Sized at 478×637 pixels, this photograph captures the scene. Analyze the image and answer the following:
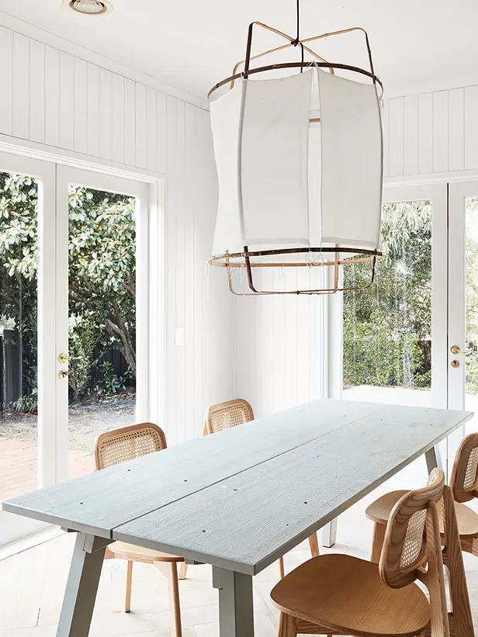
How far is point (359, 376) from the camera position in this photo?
4379mm

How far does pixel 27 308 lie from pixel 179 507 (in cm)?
195

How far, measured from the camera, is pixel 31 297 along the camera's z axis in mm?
3305

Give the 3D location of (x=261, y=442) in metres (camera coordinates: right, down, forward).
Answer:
(0.09, 0.48, 2.38)

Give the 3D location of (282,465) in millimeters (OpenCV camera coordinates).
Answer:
(145, 489, 2064)

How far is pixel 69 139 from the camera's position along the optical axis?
3.35 meters

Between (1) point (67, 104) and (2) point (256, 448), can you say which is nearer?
(2) point (256, 448)

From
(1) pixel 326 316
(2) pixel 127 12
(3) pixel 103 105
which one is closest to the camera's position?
(2) pixel 127 12

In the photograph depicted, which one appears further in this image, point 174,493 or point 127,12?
point 127,12

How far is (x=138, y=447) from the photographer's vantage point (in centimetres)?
251

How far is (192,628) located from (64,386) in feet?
5.14

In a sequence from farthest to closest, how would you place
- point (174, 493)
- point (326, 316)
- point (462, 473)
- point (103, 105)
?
1. point (326, 316)
2. point (103, 105)
3. point (462, 473)
4. point (174, 493)

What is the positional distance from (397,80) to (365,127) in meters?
2.26

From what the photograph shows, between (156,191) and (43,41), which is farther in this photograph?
(156,191)

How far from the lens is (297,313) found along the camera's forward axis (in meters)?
4.48

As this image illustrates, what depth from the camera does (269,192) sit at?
1.80 meters

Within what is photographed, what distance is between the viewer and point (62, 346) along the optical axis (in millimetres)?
3463

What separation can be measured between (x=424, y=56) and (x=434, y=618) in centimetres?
297

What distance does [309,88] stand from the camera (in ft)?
6.01

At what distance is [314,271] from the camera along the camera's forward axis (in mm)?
4438

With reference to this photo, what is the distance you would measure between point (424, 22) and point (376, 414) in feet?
6.30

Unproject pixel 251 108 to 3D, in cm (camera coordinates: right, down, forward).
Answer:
(4, -61, 181)

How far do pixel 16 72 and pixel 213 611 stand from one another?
2648 mm
